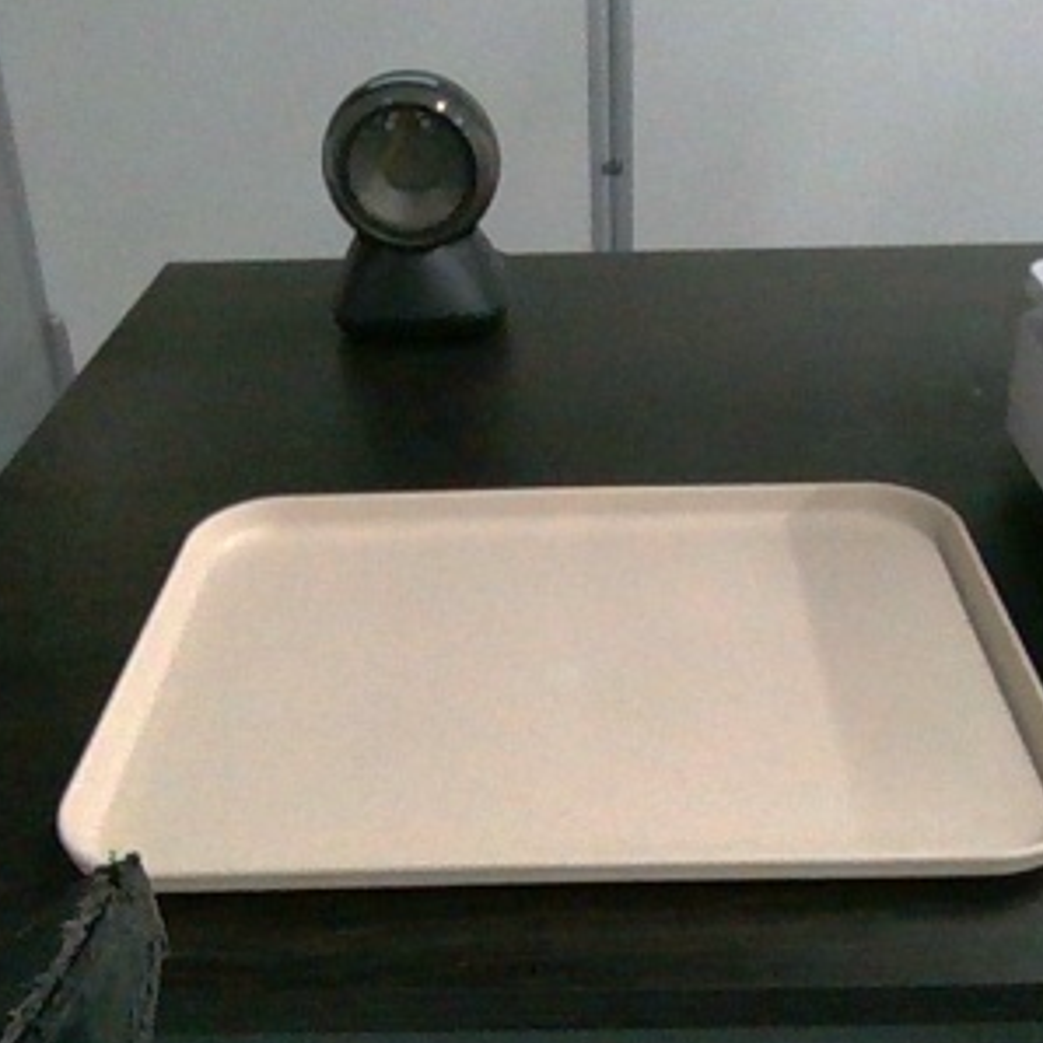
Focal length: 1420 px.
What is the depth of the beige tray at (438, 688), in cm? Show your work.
Actual size ≈ 30.4 cm
Endpoints: (114, 695), (1034, 676)
Size in pixels = sqrt((1034 - 114)^2 + (695 - 676)^2) = 920 px
Distance from the camera = focal length * actual size / size in pixels = 1420 * 30.4 / 920 = 46.9 cm
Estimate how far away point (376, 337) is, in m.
0.759
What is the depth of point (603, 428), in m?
0.660
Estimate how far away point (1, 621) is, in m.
0.531
